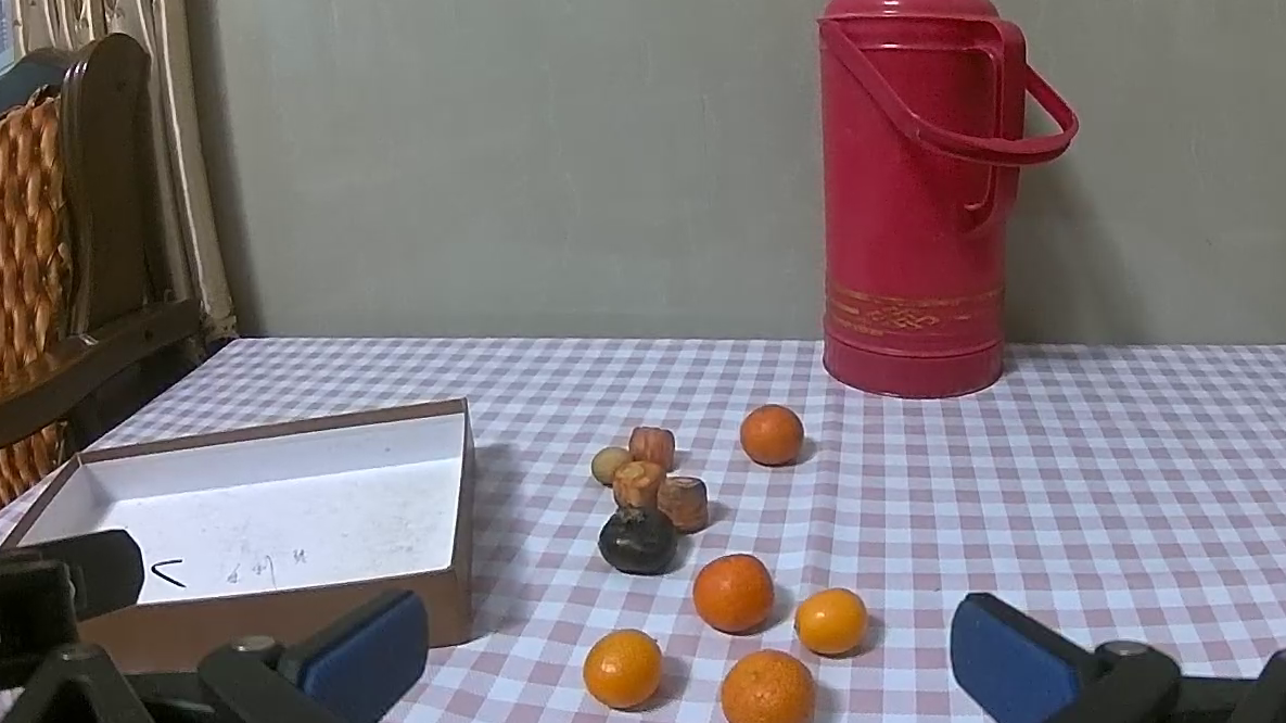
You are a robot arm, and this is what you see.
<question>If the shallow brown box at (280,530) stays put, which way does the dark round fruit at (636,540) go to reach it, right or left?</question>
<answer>left</answer>
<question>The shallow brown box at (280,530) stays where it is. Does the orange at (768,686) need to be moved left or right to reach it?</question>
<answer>left</answer>
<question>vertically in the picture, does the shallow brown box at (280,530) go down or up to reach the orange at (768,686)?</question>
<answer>down</answer>
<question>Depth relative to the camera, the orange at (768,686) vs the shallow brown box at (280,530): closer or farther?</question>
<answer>closer</answer>
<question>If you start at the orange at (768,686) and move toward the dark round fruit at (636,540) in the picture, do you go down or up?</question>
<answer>up</answer>
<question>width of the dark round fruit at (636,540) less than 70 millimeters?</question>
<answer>yes</answer>
